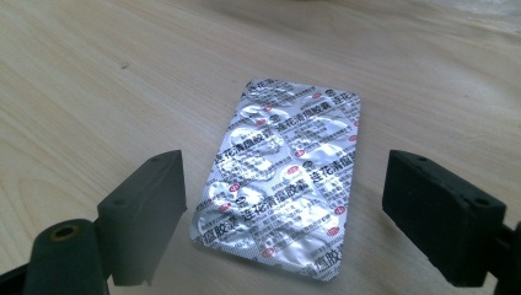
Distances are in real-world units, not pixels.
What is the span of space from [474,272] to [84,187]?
0.494 feet

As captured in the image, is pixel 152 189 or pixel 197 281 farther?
pixel 197 281

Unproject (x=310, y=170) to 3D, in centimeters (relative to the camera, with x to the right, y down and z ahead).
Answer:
(2.1, 0.9, 11.0)

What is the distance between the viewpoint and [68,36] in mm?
189

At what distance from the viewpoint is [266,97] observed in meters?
0.13

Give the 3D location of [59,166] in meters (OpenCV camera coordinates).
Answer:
(-0.102, 0.010, 0.135)

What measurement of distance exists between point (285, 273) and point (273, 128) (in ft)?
0.20

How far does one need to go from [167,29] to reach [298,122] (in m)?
0.12

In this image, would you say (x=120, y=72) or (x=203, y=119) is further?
(x=120, y=72)

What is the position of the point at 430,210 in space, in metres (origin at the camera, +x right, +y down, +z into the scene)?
(0.046, 0.017, 0.071)

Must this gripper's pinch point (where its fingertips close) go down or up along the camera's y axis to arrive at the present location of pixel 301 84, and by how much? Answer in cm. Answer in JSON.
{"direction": "up", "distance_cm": 3.9}

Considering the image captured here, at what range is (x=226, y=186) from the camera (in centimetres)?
11.0

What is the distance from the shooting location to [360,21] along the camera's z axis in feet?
0.55

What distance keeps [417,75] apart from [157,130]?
0.14 meters

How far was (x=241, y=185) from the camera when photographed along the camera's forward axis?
110mm

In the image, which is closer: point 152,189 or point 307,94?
point 152,189

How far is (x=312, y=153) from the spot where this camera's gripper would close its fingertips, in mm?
14

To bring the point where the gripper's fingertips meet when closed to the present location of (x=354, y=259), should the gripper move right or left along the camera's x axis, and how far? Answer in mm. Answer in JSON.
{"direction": "right", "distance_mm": 27}

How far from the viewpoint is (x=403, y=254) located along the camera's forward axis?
102mm

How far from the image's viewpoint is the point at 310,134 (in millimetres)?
119

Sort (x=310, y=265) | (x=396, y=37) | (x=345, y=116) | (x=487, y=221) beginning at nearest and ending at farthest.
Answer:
1. (x=487, y=221)
2. (x=310, y=265)
3. (x=345, y=116)
4. (x=396, y=37)

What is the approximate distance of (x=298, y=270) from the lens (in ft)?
0.31

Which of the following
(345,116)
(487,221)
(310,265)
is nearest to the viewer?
(487,221)

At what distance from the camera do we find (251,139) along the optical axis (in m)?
0.12

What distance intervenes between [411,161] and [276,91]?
0.07m

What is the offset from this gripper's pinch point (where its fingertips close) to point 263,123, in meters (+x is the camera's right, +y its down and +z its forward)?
(-0.007, -0.018, 0.012)

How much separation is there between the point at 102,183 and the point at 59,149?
3.7cm
